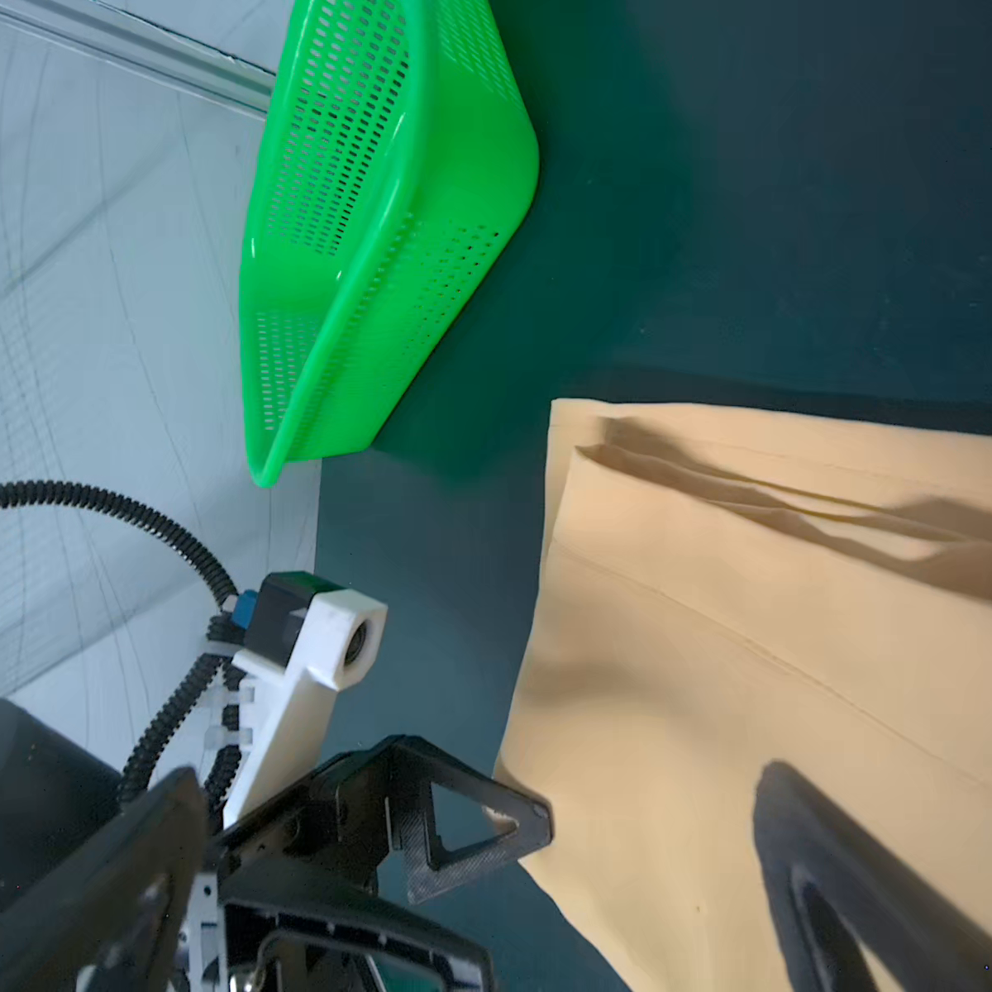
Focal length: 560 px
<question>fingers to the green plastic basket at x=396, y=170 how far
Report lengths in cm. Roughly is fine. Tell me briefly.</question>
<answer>23 cm away.</answer>
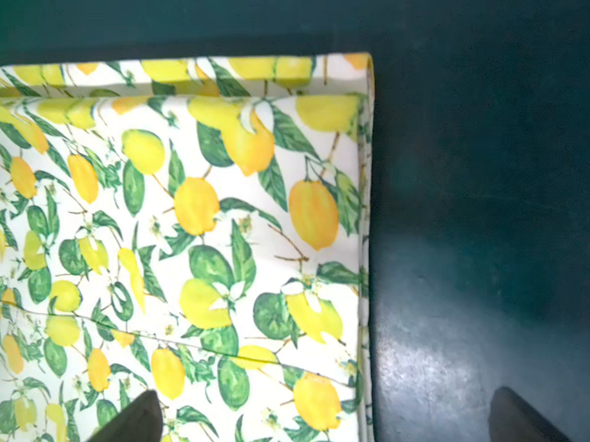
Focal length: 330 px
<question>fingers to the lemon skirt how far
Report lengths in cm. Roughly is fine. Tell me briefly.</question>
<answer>12 cm away.</answer>
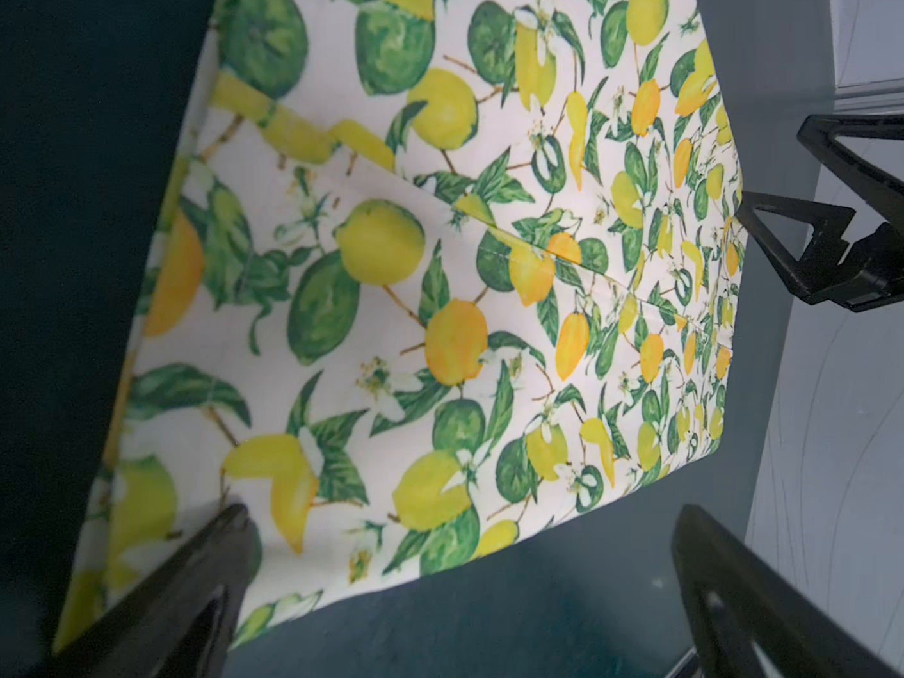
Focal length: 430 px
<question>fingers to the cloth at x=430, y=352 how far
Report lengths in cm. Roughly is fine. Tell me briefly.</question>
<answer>5 cm away.</answer>
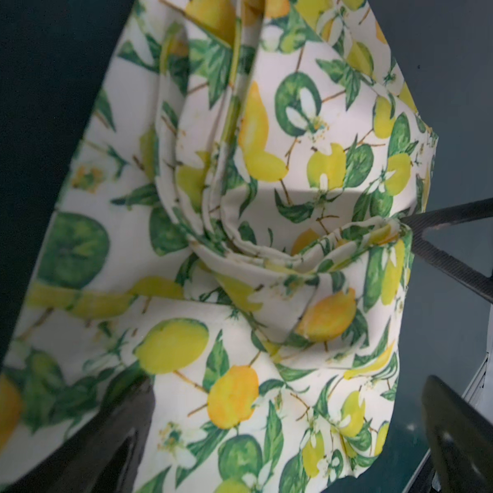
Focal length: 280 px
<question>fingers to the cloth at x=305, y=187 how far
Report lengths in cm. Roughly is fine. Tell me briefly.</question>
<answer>7 cm away.</answer>
